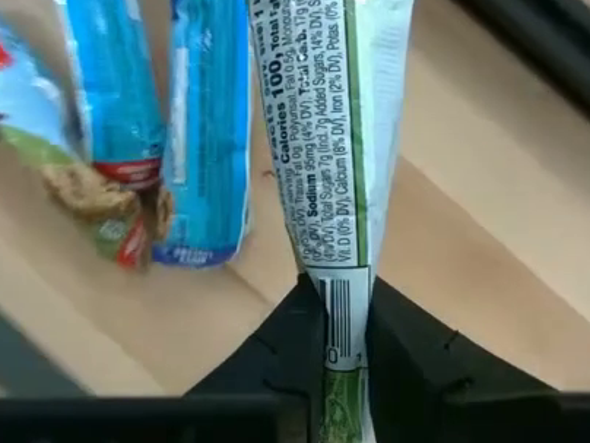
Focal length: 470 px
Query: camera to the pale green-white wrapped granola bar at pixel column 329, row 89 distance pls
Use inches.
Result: 3.4 inches
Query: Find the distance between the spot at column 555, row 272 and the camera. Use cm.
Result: 17.1 centimeters
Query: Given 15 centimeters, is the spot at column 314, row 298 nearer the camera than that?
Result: yes
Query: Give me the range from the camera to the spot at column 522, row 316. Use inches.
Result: 6.9 inches
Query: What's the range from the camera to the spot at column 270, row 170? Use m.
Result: 0.180 meters
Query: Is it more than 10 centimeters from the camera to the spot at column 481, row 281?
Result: yes
